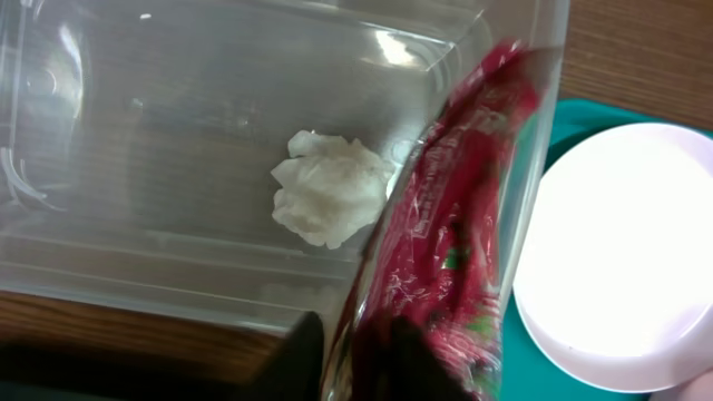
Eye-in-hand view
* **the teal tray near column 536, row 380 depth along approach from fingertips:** 11 centimetres
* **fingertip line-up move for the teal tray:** 14 centimetres right, then 17 centimetres down
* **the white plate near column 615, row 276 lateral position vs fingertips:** 19 centimetres right
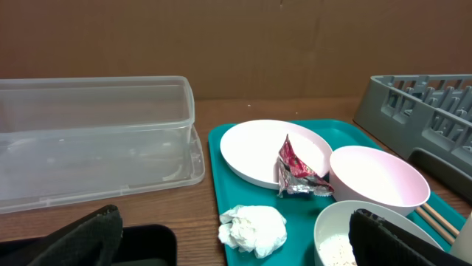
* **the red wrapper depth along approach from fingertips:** 17 centimetres
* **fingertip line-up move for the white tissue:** 2 centimetres right, then 13 centimetres down
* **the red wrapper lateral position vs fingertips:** 8 centimetres right
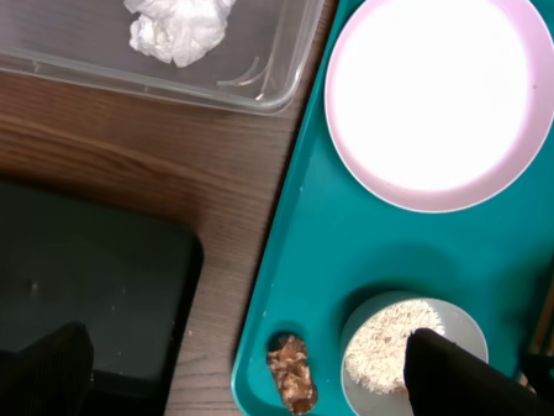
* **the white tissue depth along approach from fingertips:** 23 centimetres
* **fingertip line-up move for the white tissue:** 4 centimetres left, then 7 centimetres up
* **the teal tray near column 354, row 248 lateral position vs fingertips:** 9 centimetres right
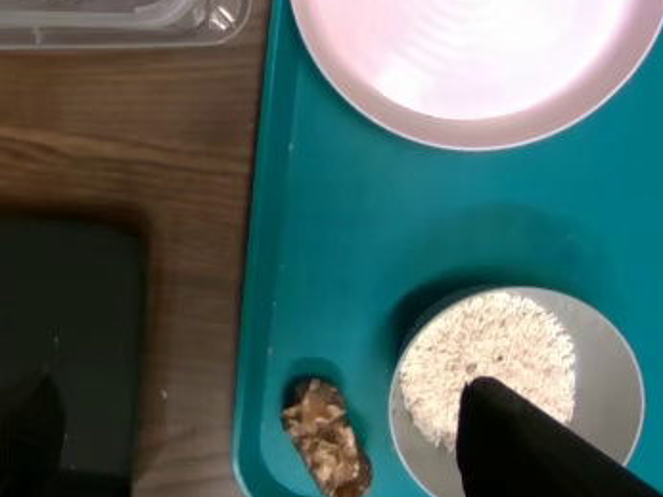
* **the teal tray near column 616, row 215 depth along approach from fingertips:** 22 centimetres
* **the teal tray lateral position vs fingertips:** 19 centimetres right
